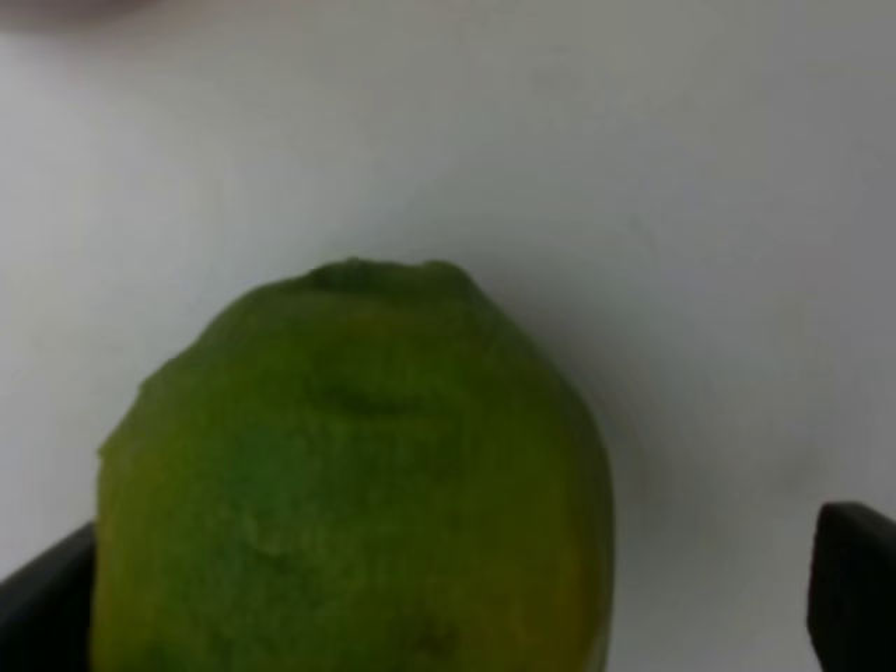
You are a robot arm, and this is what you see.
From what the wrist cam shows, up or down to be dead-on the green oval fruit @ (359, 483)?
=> up
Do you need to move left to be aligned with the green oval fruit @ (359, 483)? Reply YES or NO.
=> YES
